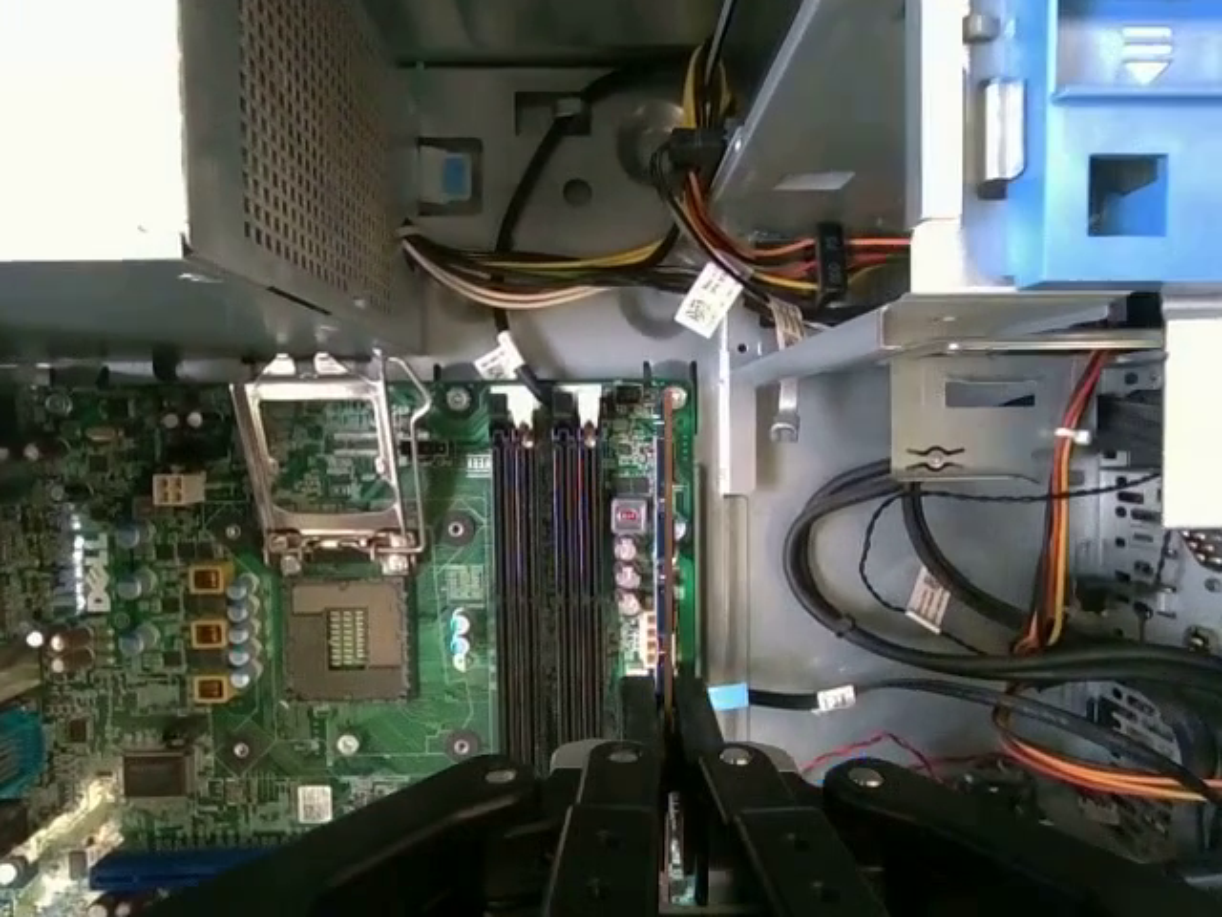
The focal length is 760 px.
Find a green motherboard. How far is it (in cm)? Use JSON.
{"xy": [231, 698], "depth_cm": 25.5}
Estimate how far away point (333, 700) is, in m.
0.253
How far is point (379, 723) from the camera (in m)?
0.256
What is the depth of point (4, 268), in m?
0.112
